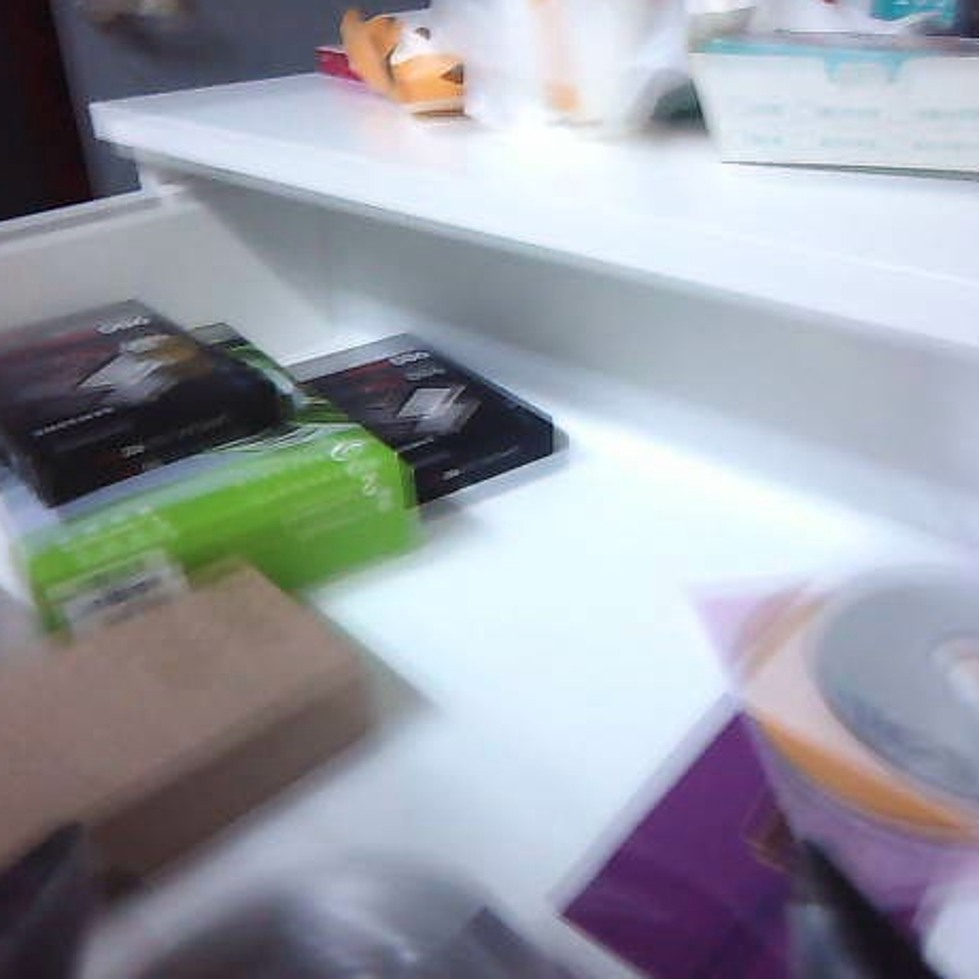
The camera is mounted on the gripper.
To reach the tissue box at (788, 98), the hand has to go right.
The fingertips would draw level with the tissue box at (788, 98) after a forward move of 31 cm.
